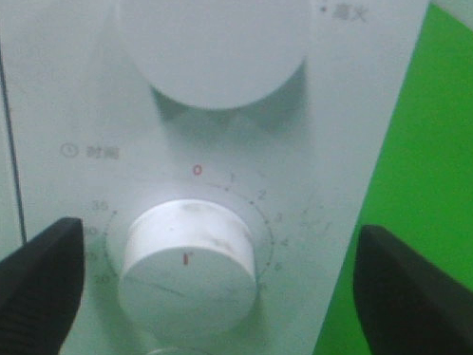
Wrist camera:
> I need to point straight at the round button near [217, 6]. How much left/right, how much up/down?
Left: 0.2 centimeters and up: 6.3 centimeters.
